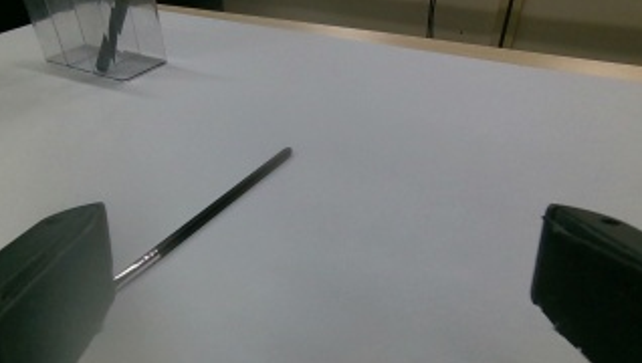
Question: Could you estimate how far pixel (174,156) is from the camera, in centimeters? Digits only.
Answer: 28.8

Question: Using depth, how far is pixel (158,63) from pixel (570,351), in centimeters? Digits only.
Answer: 39.5

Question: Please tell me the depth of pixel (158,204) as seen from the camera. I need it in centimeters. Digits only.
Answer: 24.5

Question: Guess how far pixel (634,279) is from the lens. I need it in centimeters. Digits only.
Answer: 7.1

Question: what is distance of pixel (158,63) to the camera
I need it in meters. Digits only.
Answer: 0.417

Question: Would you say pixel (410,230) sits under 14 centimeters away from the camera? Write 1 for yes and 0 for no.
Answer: 0

